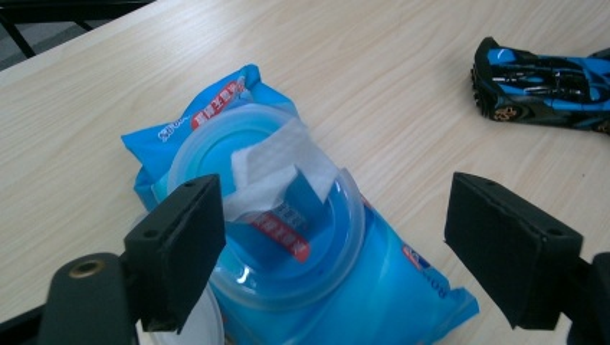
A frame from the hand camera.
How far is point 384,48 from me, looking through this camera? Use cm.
roughly 31.0 cm
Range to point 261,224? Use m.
roughly 0.129 m
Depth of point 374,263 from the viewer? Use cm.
roughly 13.5 cm
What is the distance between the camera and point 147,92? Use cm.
roughly 27.1 cm
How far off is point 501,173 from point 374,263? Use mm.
roughly 177 mm
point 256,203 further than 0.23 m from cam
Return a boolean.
false
